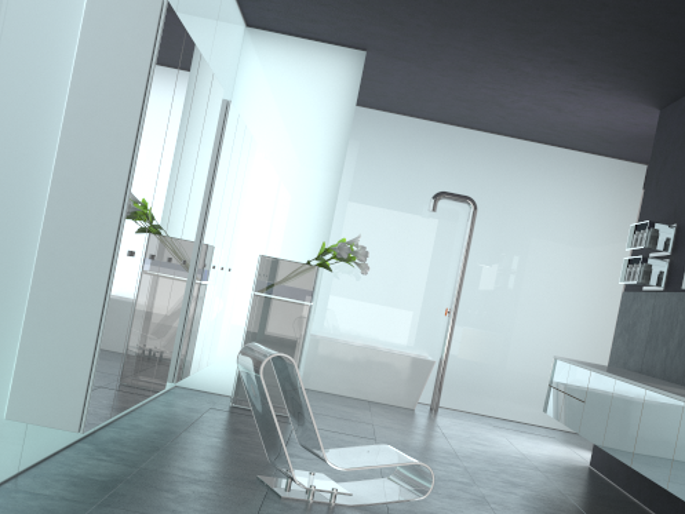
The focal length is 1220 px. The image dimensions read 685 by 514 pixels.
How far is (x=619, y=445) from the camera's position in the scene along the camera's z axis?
844 centimetres

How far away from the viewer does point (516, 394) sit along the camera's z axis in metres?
16.4

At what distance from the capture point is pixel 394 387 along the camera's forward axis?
1526 centimetres

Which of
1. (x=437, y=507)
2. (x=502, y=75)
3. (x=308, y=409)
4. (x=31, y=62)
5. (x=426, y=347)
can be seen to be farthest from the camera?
(x=426, y=347)

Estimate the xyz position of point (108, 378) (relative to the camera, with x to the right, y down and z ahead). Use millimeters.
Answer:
(-1243, 647, 6547)

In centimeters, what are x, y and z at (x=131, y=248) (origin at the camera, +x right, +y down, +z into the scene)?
(-111, -4, 651)

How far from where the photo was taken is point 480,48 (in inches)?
454

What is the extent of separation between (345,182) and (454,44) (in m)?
5.13

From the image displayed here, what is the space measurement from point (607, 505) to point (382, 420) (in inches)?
147

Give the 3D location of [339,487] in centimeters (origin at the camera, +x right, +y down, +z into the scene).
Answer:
(-2, 146, 769)

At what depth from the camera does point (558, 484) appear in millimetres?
10615

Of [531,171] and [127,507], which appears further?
[531,171]

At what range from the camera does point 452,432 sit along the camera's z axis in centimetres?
1342

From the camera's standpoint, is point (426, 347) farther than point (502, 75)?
Yes

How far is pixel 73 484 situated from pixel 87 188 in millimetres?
1656

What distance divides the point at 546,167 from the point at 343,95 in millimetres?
4718

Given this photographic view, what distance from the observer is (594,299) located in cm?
1646

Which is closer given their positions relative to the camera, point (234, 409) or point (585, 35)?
point (585, 35)

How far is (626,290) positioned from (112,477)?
699 cm

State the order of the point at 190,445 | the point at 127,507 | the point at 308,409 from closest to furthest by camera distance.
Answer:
the point at 127,507 < the point at 308,409 < the point at 190,445

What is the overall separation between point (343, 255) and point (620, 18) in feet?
11.7

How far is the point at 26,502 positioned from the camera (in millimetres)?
6014

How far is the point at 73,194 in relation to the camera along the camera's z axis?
6.19 meters
